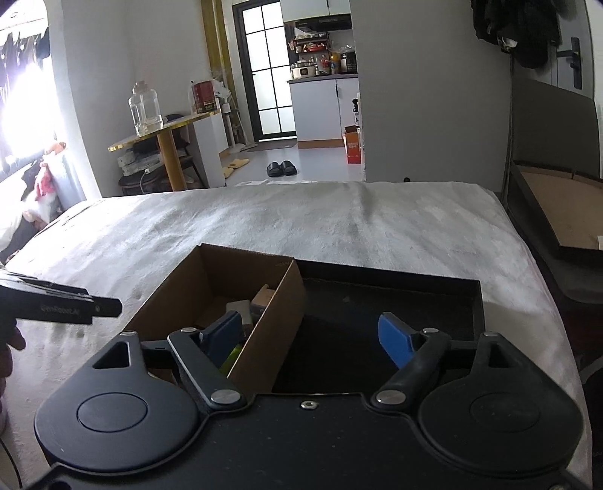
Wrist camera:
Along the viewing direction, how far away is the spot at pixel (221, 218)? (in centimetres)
64.0cm.

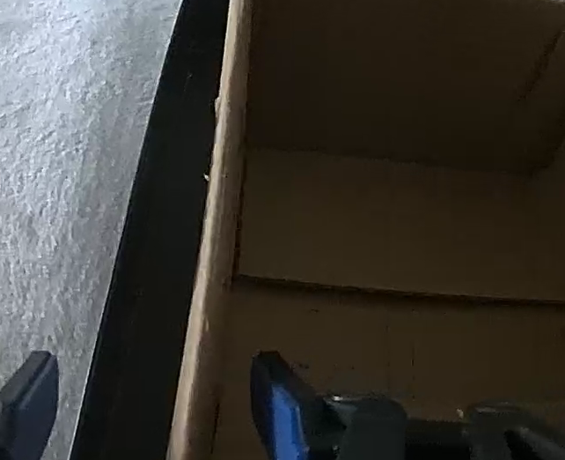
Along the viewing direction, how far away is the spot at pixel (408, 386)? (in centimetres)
20.7cm.

